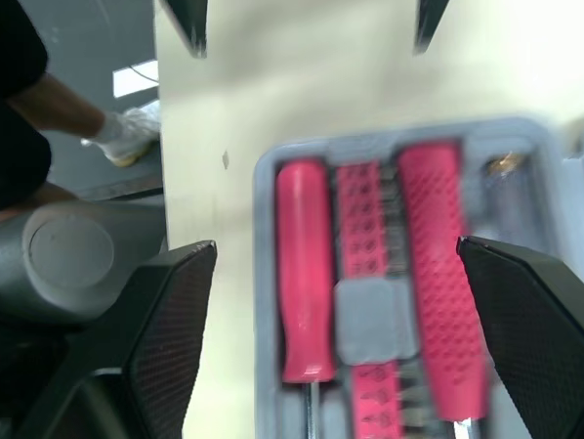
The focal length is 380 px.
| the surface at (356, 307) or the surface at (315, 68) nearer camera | The surface at (356, 307) |
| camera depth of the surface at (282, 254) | 15.6 cm |
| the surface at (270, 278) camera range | 15.6 cm |
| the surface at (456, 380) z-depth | 12.6 cm |
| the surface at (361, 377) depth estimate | 13.6 cm |
